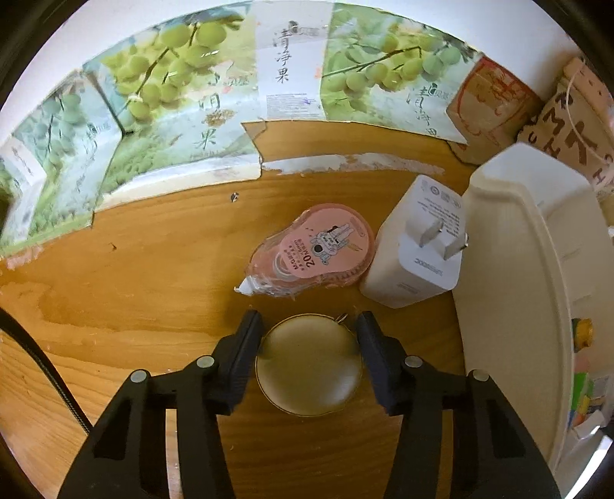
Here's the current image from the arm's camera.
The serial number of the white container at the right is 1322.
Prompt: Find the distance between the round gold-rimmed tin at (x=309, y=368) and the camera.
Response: About 0.102 meters

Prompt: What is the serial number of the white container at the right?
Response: The white container's serial number is 1322.

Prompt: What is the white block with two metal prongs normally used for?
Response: It plugs into a wall outlet to charge electronic devices.

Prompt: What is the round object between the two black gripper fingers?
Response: A cream, gold-rimmed disc-shaped case

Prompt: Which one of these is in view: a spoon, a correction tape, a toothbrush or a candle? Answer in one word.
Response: Tape

